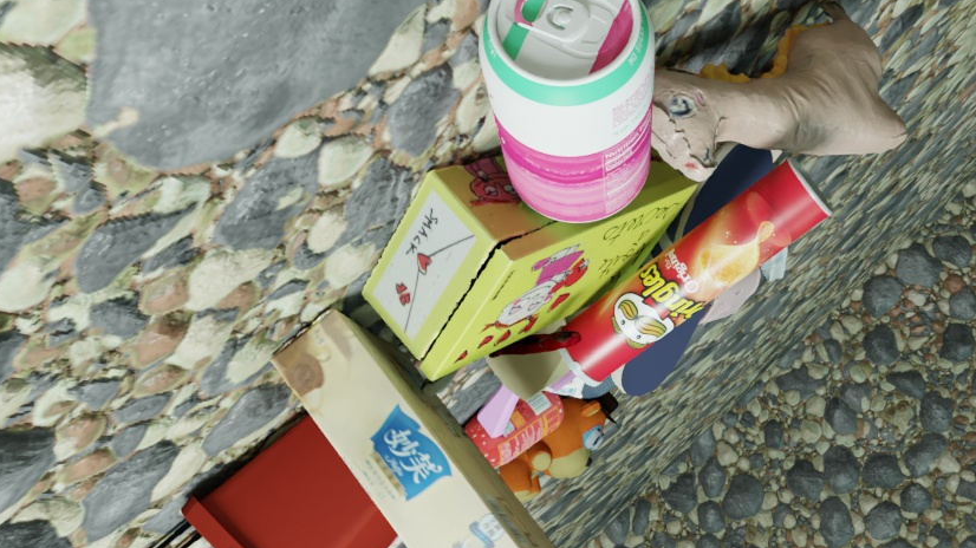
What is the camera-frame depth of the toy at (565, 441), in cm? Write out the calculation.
Opposite edges: (610, 394), (518, 498)
True size across the view ≈ 16.8 cm
Apparent size = √((610 − 518)² + (498 − 394)²) = 139 px
Focal length ≈ 1080 px
Distance from the camera = focal length × true size / apparent size = 1080 × 16.8 / 139 = 130.5 cm
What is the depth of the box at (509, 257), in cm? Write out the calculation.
Opposite edges: (371, 308), (660, 163)
True size across the view ≈ 22.2 cm
Apparent size = √((660 − 371)² + (308 − 163)²) = 323 px
Distance from the camera = focal length × true size / apparent size = 1080 × 22.2 / 323 = 74.2 cm
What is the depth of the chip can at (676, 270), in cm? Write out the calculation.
Opposite edges: (552, 388), (808, 181)
True size across the view ≈ 23.7 cm
Apparent size = √((808 − 552)² + (388 − 181)²) = 329 px
Distance from the camera = focal length × true size / apparent size = 1080 × 23.7 / 329 = 77.8 cm
